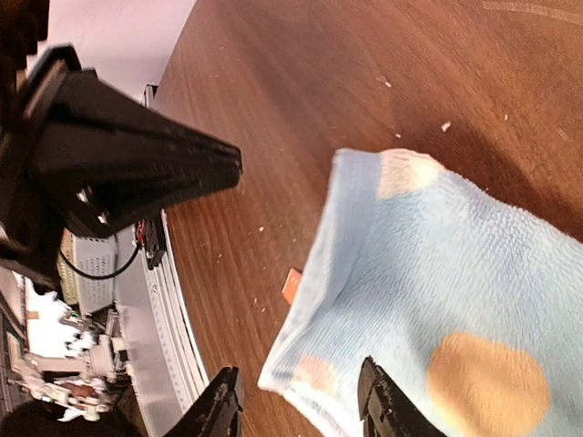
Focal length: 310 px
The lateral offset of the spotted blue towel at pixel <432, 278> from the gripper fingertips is 4.3 cm right.
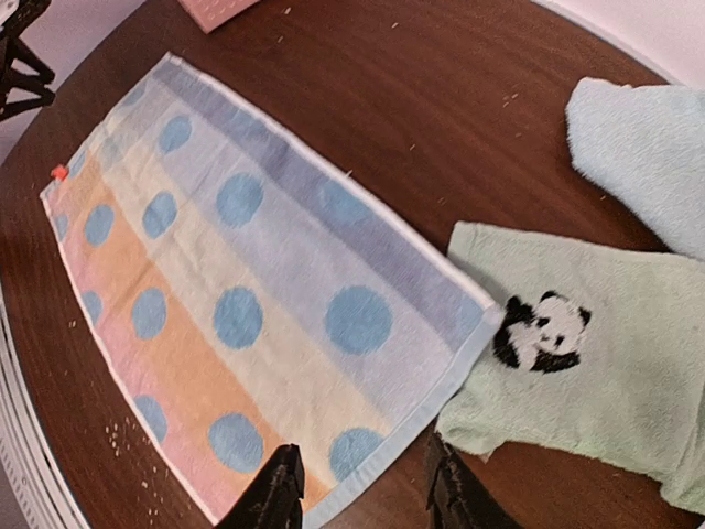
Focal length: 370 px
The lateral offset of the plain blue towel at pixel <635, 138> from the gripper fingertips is 18.7 cm right.
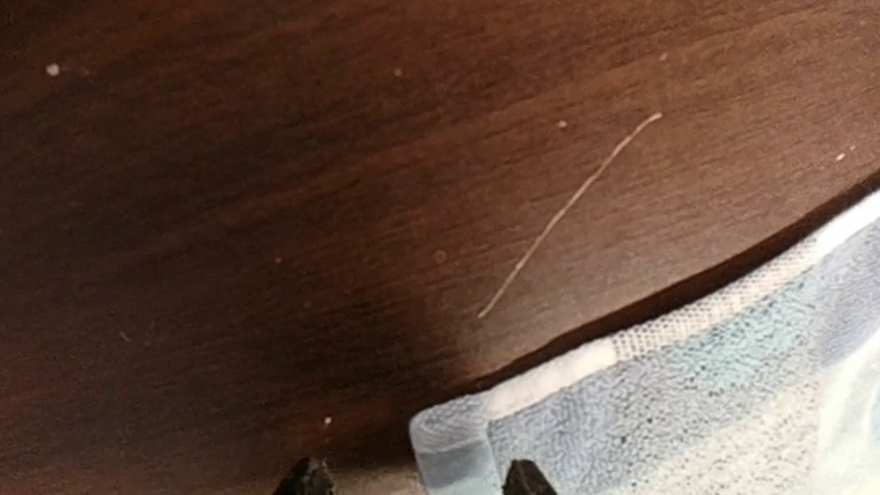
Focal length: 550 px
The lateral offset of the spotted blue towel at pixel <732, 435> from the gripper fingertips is 8.0 cm right.
